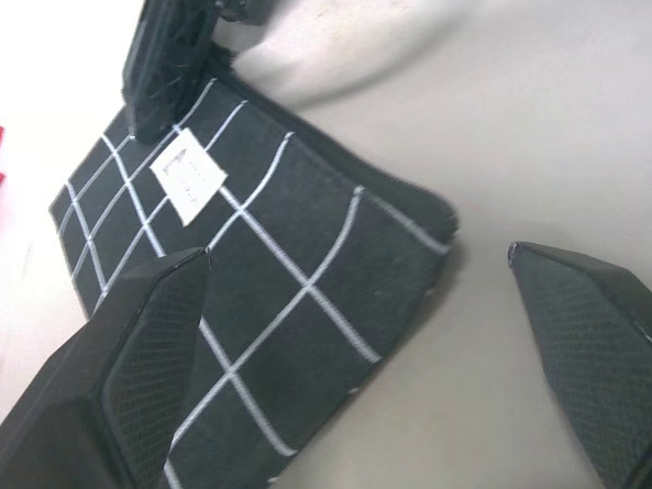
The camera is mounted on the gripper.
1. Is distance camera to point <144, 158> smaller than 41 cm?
yes
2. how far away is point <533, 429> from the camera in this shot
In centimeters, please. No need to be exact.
9
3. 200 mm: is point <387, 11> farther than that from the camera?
no
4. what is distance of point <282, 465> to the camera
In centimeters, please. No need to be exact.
11
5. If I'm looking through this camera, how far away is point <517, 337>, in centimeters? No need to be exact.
9
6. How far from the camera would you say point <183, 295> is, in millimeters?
81
